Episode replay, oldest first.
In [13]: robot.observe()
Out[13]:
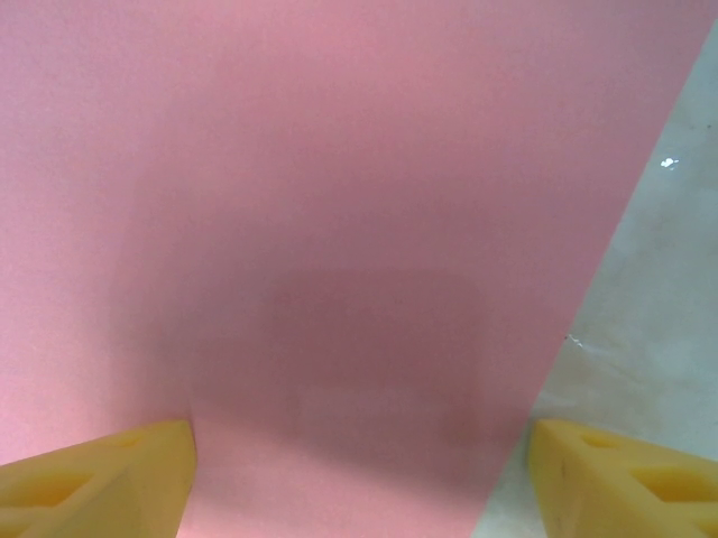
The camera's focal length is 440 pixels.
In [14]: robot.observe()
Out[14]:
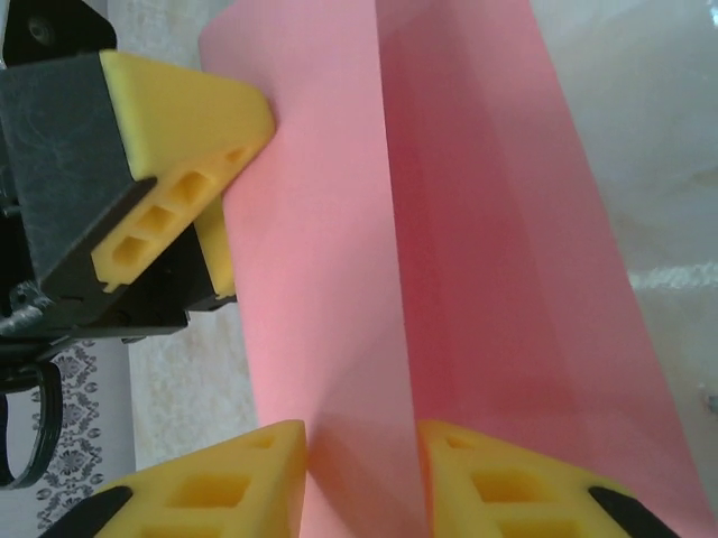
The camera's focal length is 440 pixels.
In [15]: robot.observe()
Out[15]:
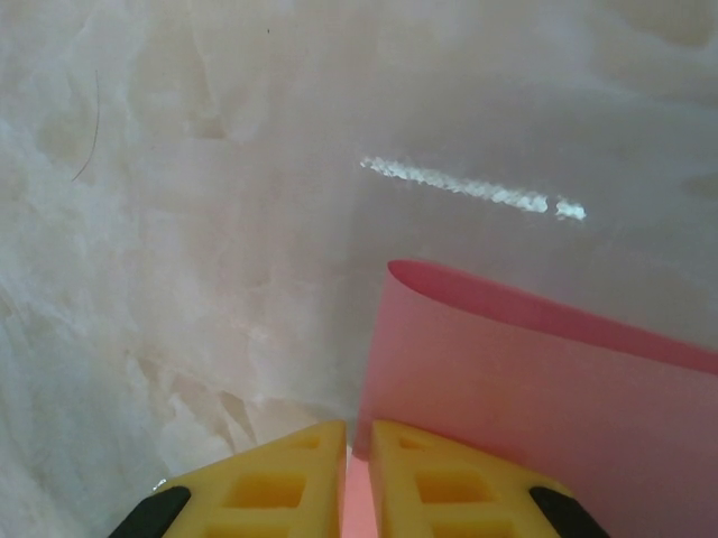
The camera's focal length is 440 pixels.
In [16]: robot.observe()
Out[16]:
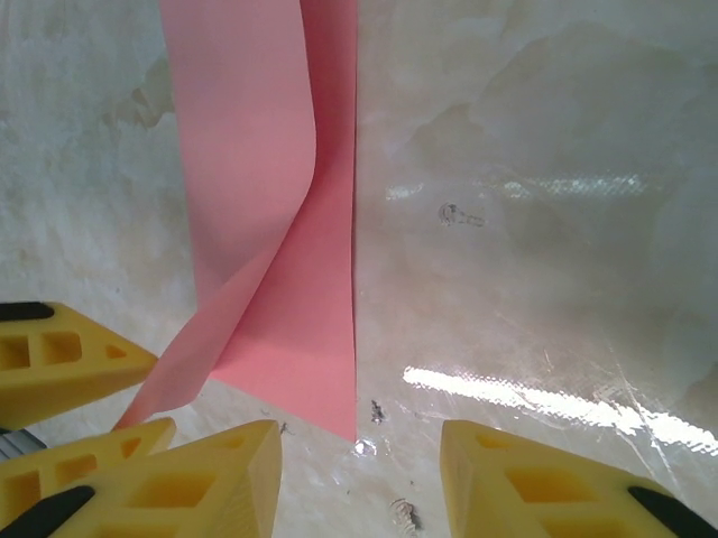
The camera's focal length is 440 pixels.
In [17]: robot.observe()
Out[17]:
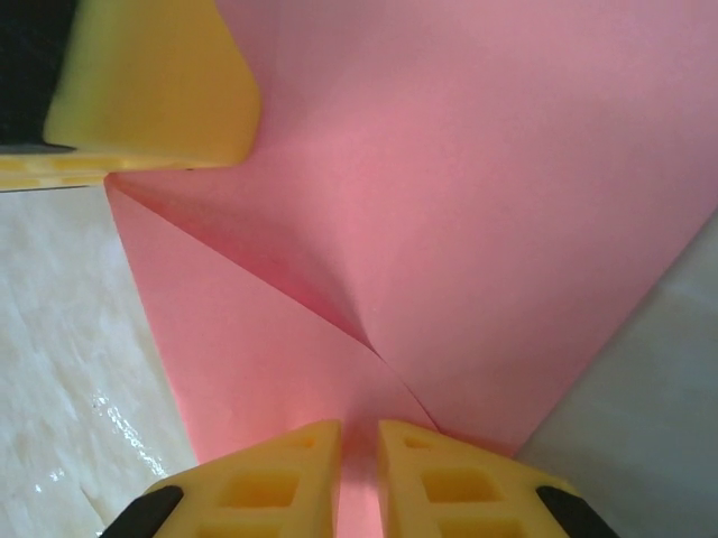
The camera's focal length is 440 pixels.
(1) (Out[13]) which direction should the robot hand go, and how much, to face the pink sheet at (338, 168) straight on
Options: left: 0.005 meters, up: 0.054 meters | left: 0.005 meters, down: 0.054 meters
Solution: left: 0.005 meters, up: 0.054 meters
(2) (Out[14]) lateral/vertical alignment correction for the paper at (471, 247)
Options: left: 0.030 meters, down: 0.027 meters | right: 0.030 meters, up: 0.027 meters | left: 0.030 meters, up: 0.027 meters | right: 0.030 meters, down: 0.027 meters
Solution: right: 0.030 meters, up: 0.027 meters
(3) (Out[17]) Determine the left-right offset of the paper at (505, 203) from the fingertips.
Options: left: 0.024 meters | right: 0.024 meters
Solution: right: 0.024 meters
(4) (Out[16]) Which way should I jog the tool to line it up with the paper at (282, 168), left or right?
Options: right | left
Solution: left
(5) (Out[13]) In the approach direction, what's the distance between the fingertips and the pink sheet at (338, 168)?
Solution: 0.015 meters
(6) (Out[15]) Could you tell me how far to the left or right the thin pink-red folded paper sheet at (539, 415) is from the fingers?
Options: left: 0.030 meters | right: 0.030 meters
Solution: right: 0.030 meters
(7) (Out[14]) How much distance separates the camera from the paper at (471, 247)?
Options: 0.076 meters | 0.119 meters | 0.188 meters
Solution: 0.119 meters
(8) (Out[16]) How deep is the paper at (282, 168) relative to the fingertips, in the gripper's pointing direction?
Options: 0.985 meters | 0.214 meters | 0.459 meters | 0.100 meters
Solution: 0.100 meters
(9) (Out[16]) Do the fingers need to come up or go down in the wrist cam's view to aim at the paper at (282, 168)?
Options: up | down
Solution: up
